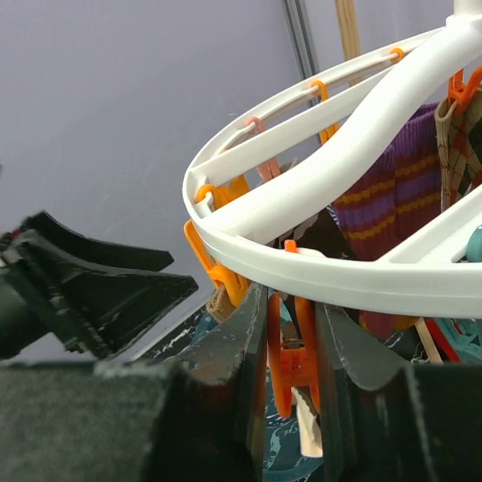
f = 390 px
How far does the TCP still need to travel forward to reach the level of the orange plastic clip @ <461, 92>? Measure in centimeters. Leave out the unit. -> 23
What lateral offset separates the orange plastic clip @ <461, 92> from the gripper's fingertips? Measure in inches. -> right by 6
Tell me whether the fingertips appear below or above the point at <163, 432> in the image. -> above
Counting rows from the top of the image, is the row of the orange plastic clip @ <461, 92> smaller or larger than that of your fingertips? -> smaller
